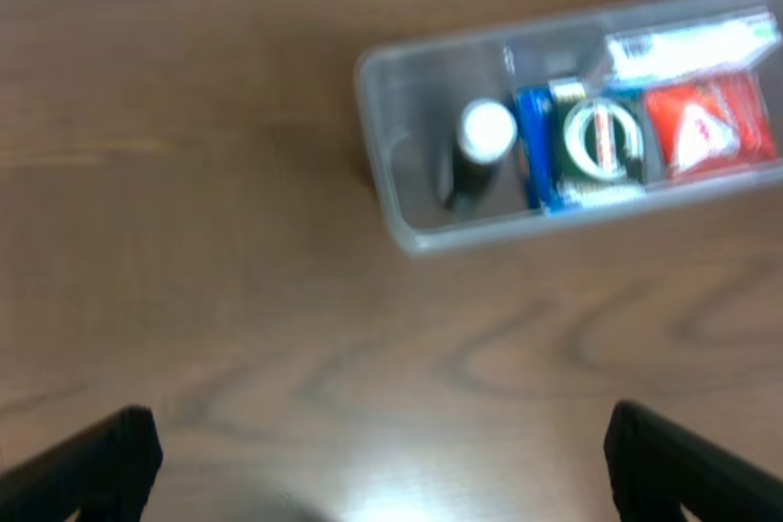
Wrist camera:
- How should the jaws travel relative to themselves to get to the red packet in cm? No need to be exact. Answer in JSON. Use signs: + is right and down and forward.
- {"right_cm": 24, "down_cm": -2, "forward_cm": 27}
